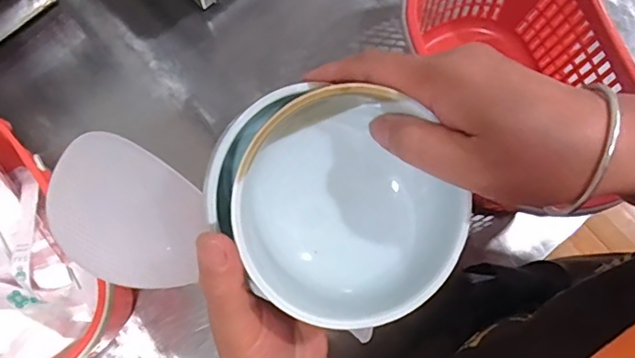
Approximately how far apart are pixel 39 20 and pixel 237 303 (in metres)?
0.481

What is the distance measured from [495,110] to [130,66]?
0.478m

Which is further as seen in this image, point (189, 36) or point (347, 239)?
point (189, 36)

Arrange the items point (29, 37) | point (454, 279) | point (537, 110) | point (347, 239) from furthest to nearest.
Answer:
1. point (29, 37)
2. point (454, 279)
3. point (347, 239)
4. point (537, 110)

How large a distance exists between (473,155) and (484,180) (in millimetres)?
12

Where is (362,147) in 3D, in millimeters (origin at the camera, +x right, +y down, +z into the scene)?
(24, -17, 277)

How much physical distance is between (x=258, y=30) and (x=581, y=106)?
0.449 meters

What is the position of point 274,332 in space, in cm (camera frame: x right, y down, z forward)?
(-2.1, 7.7, 25.9)

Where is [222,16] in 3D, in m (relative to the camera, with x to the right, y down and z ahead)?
(-0.110, -0.187, 0.599)

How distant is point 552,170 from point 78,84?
1.670 ft

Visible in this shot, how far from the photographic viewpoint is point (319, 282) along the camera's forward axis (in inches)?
10.57

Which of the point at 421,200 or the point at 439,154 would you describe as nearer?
the point at 439,154

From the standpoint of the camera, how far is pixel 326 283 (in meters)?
0.269

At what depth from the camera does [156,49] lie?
1.952 feet

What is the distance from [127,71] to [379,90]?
43.1 cm

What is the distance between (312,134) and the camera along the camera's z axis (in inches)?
10.46

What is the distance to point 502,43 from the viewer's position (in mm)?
573

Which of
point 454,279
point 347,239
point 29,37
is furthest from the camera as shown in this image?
point 29,37

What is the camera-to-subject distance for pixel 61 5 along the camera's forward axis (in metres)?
0.574

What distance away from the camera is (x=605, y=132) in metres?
0.216

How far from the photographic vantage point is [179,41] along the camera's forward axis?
0.599m

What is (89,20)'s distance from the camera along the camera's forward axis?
1.887 feet

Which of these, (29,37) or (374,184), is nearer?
(374,184)
